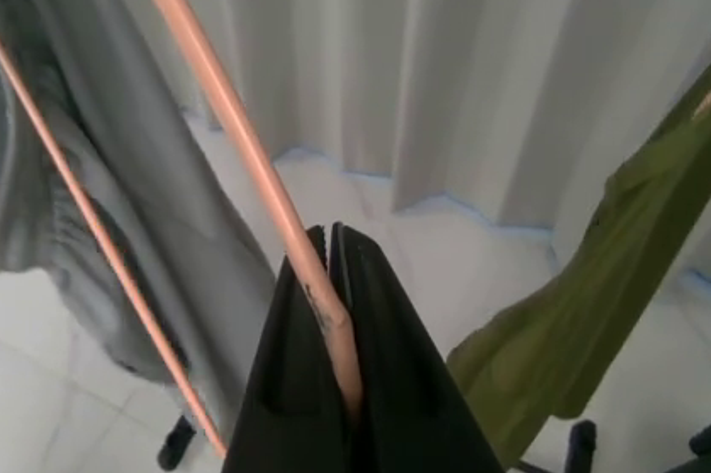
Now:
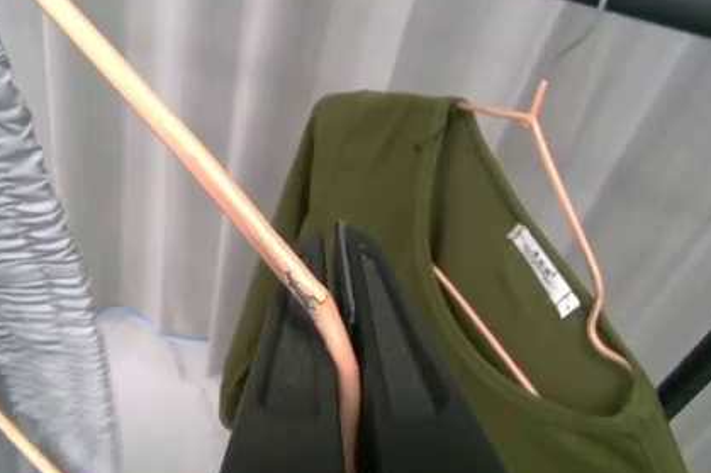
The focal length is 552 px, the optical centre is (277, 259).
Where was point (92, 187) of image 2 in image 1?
[261, 24]
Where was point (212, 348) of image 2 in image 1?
[398, 185]
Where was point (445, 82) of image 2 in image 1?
out of view
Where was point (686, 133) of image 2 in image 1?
out of view
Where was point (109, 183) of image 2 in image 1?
[278, 18]
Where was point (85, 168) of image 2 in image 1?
[252, 4]
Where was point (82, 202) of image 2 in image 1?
[253, 43]
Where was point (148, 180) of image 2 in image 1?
[318, 7]
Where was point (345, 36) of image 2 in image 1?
out of view
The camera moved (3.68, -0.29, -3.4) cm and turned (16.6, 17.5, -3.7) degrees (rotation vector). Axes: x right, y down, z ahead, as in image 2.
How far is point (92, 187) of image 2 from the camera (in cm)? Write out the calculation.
Same point in image 1: (261, 24)
Lens distortion: small
With the camera's turn undone = (261, 24) rotated by (-16.6, -17.5, 3.7) degrees = (103, 184)
Shift in x = 103 - 92 = 11 px
Pixels from centre = 103 - 277 = -174 px
Depth = (focal length · move right - pixels from centre · move ahead) / shift = (552 · 3.68 - (-174) · (-3.4)) / 11 = (2031.36 - 591.6) / 11 = 1439.76 / 11 = 130.9 cm
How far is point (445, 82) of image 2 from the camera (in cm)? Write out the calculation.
Same point in image 1: out of view, so can't triangulate
Depth by eye ≈ 91.4 cm
